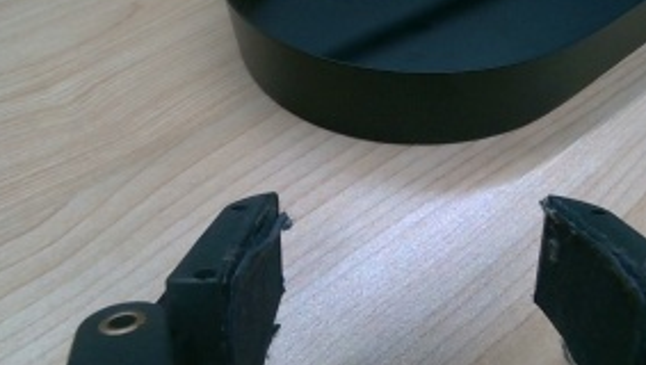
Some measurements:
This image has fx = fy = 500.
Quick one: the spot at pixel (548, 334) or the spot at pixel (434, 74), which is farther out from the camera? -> the spot at pixel (434, 74)
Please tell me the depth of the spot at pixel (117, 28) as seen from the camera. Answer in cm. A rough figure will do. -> approximately 23 cm
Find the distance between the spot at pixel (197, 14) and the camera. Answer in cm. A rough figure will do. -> approximately 23 cm
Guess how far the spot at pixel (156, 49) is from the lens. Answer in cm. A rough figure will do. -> approximately 21 cm
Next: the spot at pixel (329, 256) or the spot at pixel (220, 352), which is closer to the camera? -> the spot at pixel (220, 352)
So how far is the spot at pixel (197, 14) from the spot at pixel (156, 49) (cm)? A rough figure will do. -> approximately 3 cm
